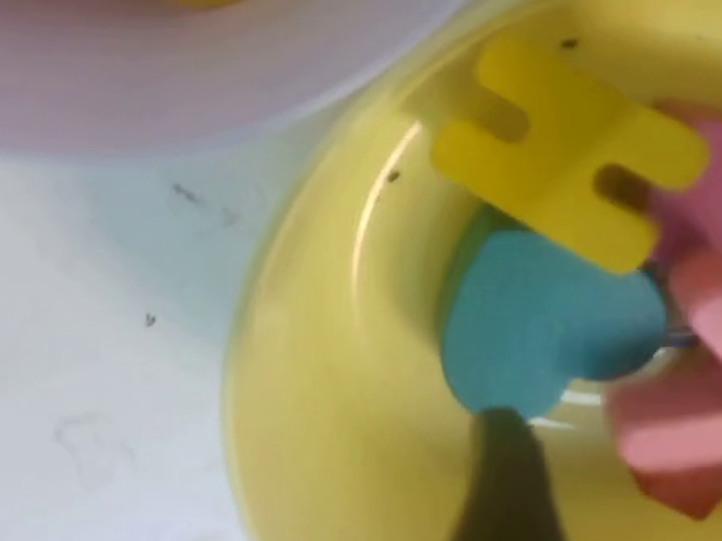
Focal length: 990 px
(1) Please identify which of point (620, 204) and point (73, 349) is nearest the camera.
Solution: point (620, 204)
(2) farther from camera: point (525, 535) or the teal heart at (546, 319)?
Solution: the teal heart at (546, 319)
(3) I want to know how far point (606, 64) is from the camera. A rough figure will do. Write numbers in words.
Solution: sixteen centimetres
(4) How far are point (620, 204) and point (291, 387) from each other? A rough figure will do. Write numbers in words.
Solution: six centimetres
